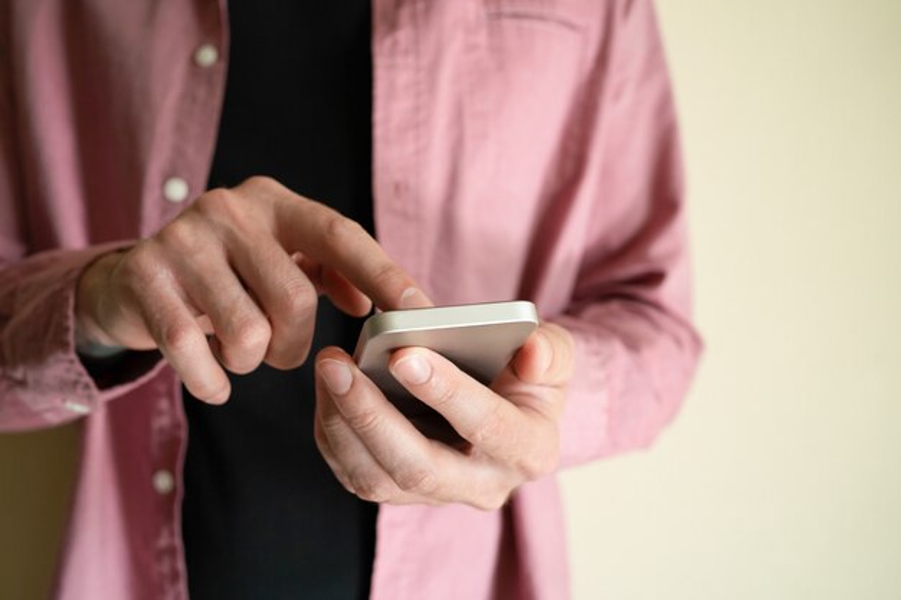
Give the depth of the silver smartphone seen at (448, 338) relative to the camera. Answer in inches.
11 inches from the camera.
